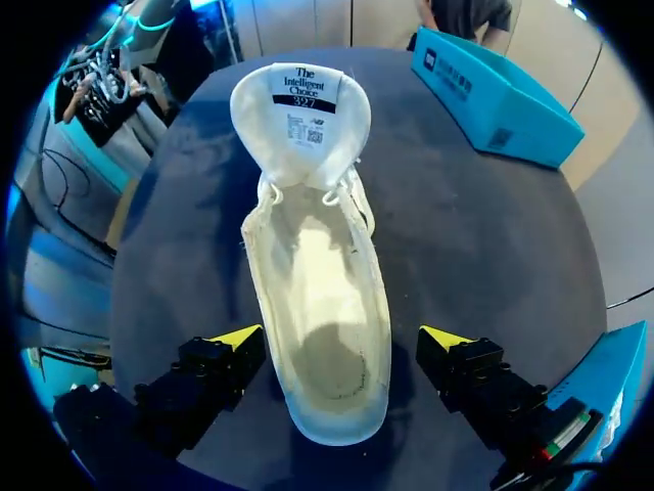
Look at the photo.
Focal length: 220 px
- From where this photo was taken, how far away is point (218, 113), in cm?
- 33.5 cm from the camera.
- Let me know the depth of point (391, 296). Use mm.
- Looks like 205 mm.
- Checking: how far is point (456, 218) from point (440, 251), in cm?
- About 5.3 cm apart.
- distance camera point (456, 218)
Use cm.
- 23.6 cm from the camera.
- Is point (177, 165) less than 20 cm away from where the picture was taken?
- Nope.
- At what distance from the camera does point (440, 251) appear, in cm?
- 22.1 cm, roughly.
